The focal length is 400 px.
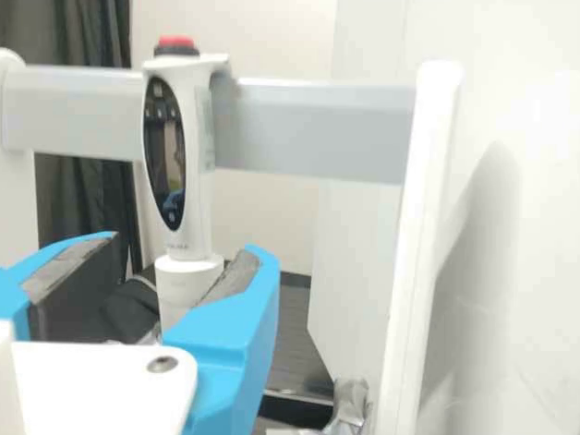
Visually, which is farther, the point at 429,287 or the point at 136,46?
the point at 136,46

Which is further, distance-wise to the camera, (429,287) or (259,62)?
(259,62)

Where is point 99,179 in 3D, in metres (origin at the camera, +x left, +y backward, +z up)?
(0.572, -1.223, 0.114)

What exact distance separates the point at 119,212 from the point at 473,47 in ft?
3.871

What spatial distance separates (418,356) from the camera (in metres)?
0.210

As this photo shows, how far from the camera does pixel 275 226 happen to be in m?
1.138

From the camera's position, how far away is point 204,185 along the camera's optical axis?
0.223 meters

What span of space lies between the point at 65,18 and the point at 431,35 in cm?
99.1

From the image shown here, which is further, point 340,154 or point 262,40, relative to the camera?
point 262,40

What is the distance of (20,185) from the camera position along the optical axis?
0.912ft

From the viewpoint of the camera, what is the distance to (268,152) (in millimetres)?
223

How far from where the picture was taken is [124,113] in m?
0.241

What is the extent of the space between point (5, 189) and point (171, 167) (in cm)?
13.3

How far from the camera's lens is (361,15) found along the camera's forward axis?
370mm

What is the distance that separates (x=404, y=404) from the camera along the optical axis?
21.4 cm

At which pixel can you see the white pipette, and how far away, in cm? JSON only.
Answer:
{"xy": [189, 213], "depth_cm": 22.1}

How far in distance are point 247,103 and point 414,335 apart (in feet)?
0.500

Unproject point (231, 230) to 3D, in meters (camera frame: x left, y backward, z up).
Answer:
(0.172, -1.178, -0.038)
